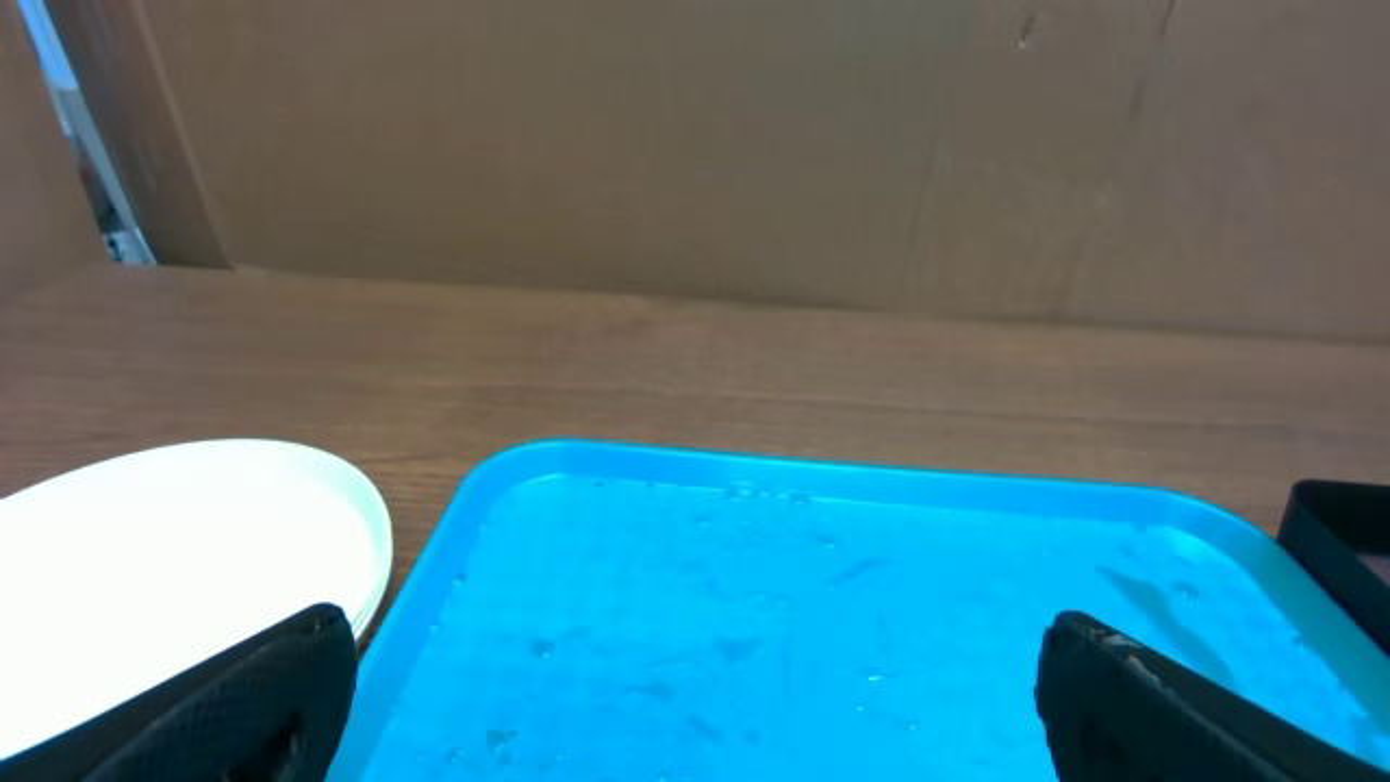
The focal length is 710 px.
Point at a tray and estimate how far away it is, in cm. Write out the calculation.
Position in the image: (683, 615)
Edges: (393, 609), (1346, 616)
Size in the image = sqrt((1346 - 393)^2 + (616 - 609)^2) = 953 px
Physical size ≈ 40.9 cm
Depth = focal length * physical size / size in the image = 710 * 40.9 / 953 = 30.5 cm
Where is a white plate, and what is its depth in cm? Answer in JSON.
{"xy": [177, 544], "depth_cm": 32.8}
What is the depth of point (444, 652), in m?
0.284
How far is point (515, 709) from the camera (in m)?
0.264
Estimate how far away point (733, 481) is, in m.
0.387
